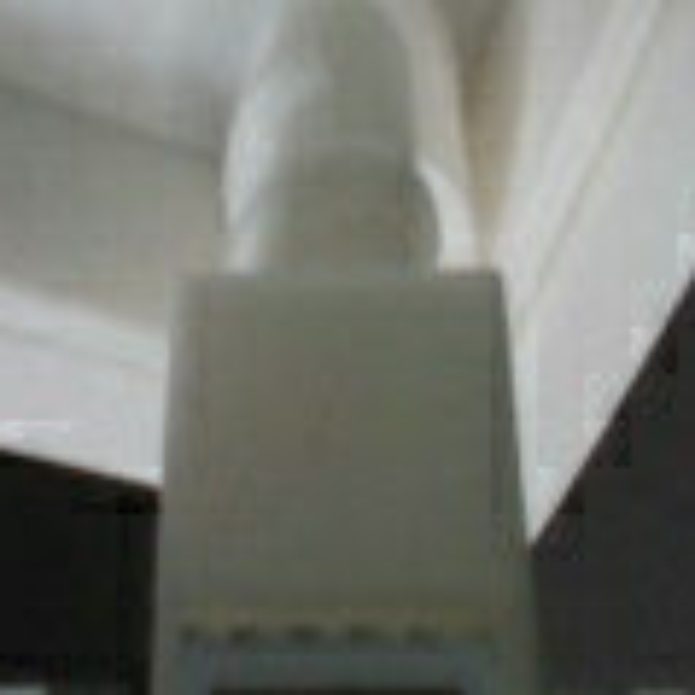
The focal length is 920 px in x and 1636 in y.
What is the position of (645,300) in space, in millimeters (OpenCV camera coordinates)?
(47, -4, 150)

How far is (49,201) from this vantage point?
0.147 metres

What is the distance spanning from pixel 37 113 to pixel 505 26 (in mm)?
78

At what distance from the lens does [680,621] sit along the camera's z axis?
26.6cm

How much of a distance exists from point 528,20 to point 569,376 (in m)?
0.036

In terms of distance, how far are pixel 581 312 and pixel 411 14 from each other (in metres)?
0.039

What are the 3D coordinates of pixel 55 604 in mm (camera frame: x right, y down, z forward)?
(-79, 39, 246)

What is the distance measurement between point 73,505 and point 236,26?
0.104 metres

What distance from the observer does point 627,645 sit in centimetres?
27.1

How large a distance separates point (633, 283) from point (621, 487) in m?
0.090

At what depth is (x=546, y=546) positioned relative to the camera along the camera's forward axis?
0.243m

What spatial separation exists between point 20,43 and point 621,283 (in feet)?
0.326

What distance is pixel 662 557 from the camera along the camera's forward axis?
9.81 inches

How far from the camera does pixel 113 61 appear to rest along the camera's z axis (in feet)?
0.494

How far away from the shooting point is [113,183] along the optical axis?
15.1cm

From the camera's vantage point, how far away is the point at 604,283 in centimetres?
14.9

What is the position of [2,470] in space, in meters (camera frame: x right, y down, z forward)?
(-0.082, 0.017, 0.215)

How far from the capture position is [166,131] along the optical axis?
0.158m

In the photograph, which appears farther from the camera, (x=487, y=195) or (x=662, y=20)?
(x=487, y=195)
